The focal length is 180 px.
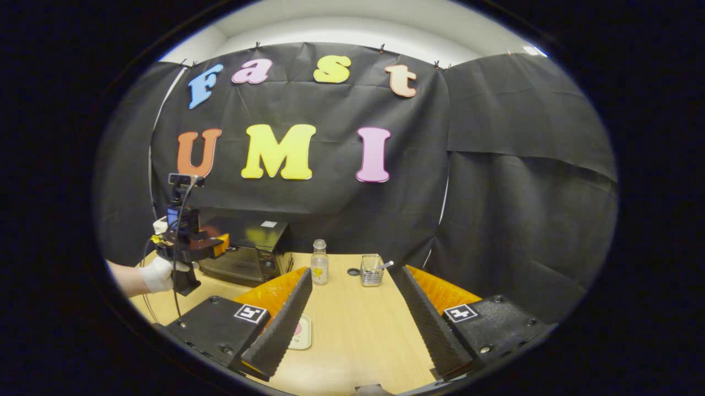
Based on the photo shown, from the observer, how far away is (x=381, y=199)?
0.866 m

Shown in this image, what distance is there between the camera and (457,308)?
65 mm

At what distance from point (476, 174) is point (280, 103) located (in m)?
1.060

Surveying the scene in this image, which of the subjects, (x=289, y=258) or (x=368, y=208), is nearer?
(x=289, y=258)

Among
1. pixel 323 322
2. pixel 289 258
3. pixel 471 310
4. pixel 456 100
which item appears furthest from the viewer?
pixel 456 100

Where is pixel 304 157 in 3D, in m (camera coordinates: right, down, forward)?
(-0.230, -0.239, 0.790)

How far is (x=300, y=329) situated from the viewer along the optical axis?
1.104 ft

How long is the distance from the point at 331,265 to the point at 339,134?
0.685 metres

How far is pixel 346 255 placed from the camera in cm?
79.0

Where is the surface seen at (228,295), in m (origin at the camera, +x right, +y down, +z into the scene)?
(-0.416, 0.352, 0.395)

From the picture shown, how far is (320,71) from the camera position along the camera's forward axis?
0.740 metres

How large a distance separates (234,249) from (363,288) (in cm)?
44.9

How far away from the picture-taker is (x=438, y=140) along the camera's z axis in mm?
864

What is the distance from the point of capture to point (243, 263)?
0.435 m

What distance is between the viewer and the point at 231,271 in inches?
17.40

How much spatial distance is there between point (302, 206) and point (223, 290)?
0.558 meters

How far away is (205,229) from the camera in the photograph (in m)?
0.463

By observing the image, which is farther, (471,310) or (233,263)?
(233,263)

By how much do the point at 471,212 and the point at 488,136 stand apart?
419 mm

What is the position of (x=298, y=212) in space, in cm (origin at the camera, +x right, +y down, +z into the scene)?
(-26.2, 5.4, 81.6)

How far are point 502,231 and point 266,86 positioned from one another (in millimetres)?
1397

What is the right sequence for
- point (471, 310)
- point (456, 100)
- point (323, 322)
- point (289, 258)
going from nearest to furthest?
point (471, 310), point (323, 322), point (289, 258), point (456, 100)

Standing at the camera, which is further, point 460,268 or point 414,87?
point 414,87
